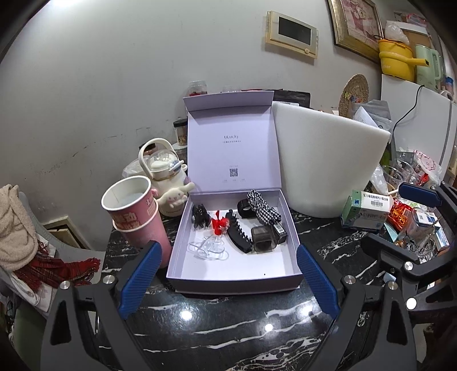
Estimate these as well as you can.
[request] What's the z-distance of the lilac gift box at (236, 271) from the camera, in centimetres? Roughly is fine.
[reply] 30 cm
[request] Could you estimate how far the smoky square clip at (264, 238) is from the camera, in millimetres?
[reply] 320 mm
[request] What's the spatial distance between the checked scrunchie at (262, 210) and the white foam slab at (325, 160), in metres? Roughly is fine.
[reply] 0.17 m
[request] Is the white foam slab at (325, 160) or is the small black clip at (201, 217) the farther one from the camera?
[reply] The small black clip
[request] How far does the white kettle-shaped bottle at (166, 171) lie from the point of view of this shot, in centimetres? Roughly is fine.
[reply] 36 cm
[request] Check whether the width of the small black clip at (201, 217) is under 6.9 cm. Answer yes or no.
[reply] Yes
